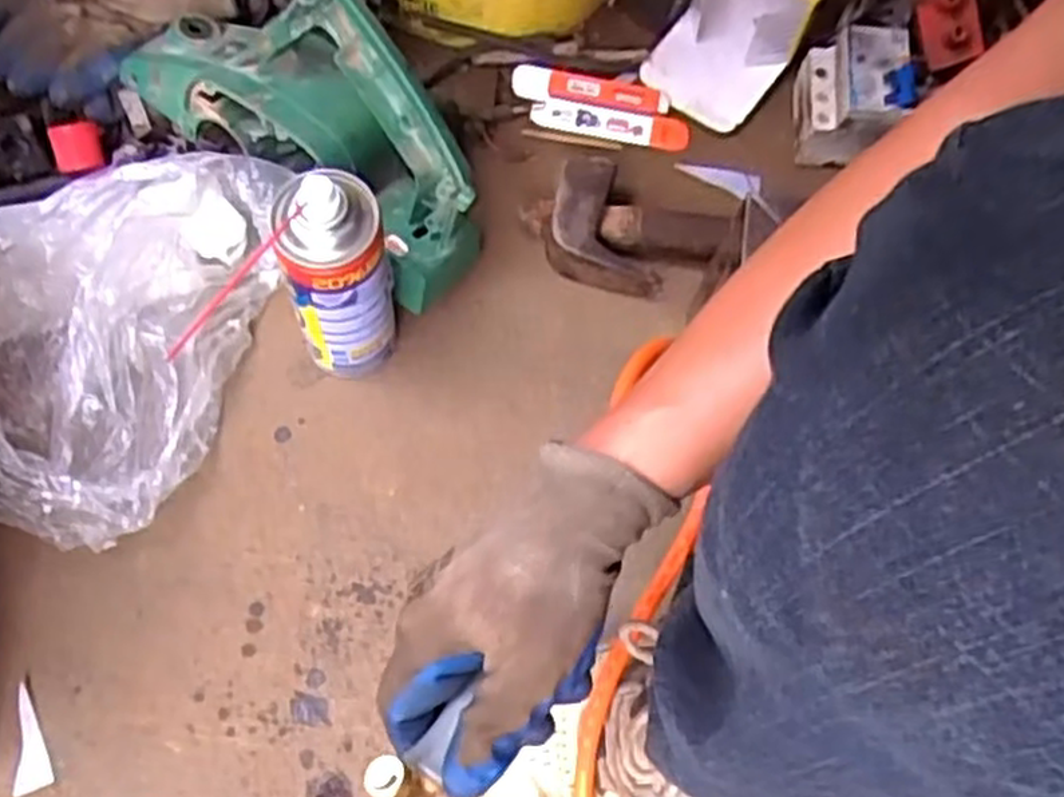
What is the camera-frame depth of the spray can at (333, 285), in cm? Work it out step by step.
Edge pixels: (314, 169), (356, 376)
Physical span across the view ≈ 13.4 cm
Apparent span = √((356 - 314)² + (376 - 169)²) = 211 px
Focal length ≈ 940 px
Distance = focal length · physical span / apparent span = 940 · 13.4 / 211 = 59.7 cm
